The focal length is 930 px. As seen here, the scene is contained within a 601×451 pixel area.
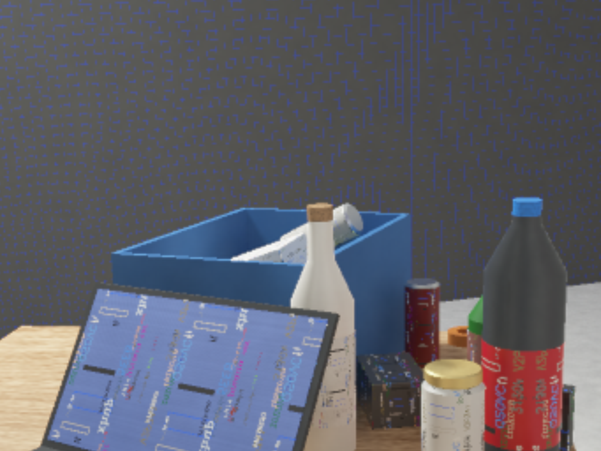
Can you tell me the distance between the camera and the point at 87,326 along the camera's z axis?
1176mm

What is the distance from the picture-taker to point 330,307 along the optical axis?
1.070 m

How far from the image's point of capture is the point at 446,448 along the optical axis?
38.36 inches

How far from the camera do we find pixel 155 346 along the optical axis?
111.2cm

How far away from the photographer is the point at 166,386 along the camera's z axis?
1080mm

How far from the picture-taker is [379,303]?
1383 mm

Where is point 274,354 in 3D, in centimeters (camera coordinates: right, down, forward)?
(-3.0, 14.6, 103.1)

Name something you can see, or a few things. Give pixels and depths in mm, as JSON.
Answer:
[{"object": "bottle", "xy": [524, 351], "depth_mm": 996}, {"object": "box", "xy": [390, 390], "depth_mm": 1180}, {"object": "can", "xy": [422, 319], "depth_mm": 1392}]

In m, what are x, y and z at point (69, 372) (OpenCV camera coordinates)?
(-0.294, 0.187, 1.158)

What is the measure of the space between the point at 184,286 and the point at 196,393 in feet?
0.668

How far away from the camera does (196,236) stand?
4.775 ft

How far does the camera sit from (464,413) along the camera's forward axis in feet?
3.170
